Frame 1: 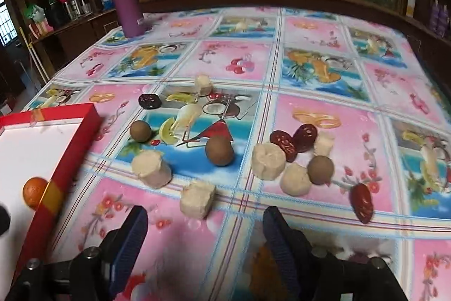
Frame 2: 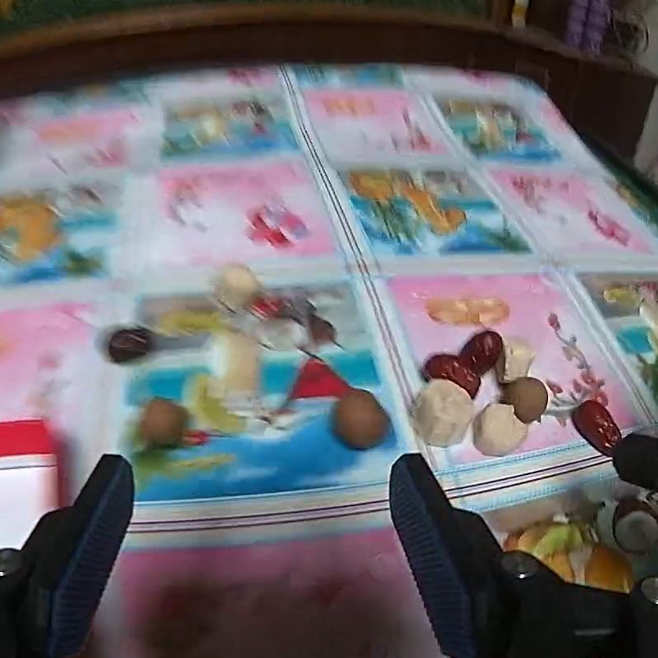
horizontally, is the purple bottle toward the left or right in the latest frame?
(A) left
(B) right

(B) right

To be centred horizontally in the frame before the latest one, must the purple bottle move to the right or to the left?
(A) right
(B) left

(A) right

